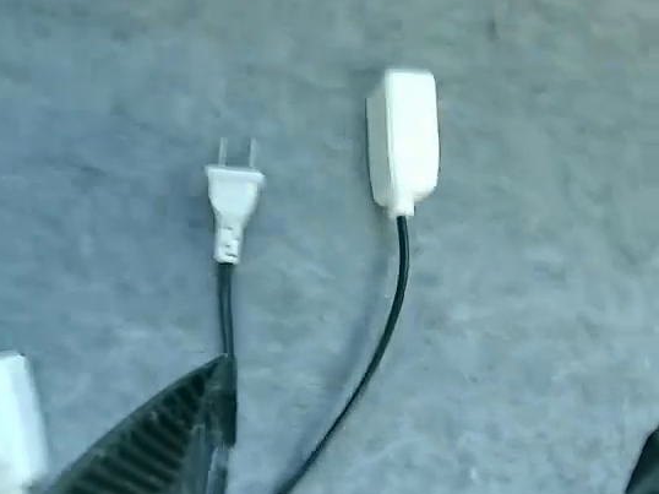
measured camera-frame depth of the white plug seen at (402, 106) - 8.6 inches
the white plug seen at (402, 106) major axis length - 2.3 inches
